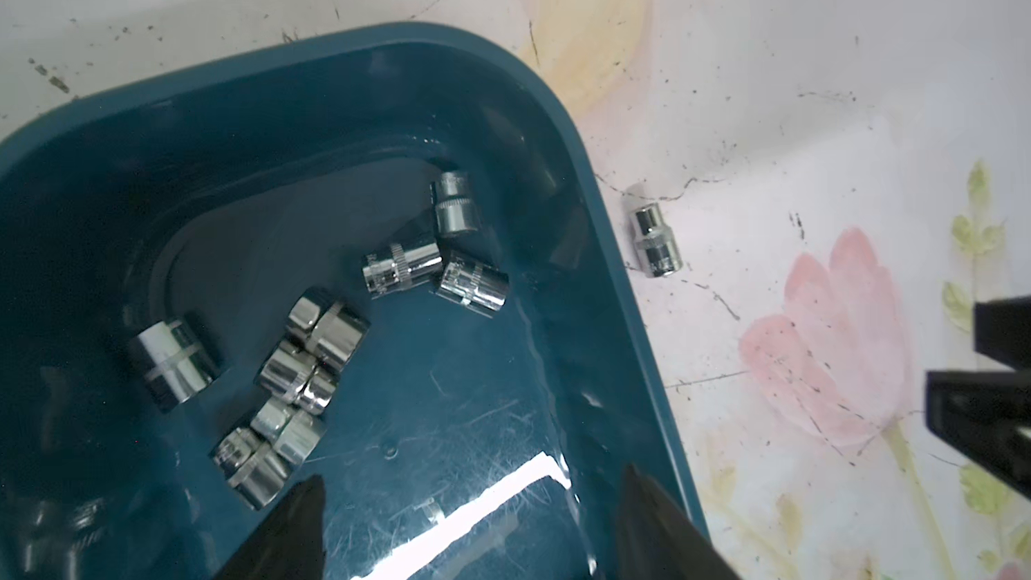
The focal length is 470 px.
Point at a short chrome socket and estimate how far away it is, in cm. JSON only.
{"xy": [171, 356], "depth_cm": 15.2}
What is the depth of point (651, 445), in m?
0.146
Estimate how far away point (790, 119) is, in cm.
24.1
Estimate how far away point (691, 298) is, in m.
0.222
